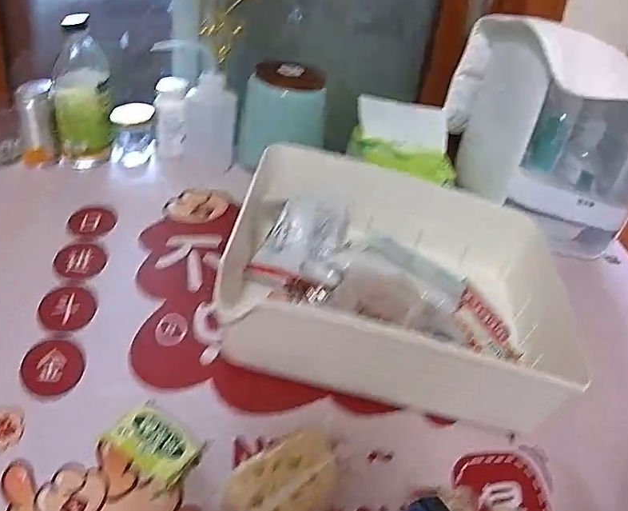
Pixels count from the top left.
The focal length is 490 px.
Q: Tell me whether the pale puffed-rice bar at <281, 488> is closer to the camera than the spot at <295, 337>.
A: yes
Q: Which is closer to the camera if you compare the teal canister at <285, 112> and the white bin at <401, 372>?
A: the white bin
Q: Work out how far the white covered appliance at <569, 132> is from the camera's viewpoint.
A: 56 centimeters
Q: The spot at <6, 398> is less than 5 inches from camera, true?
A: no
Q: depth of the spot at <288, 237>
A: 46 centimeters
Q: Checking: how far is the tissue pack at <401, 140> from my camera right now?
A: 64 centimeters
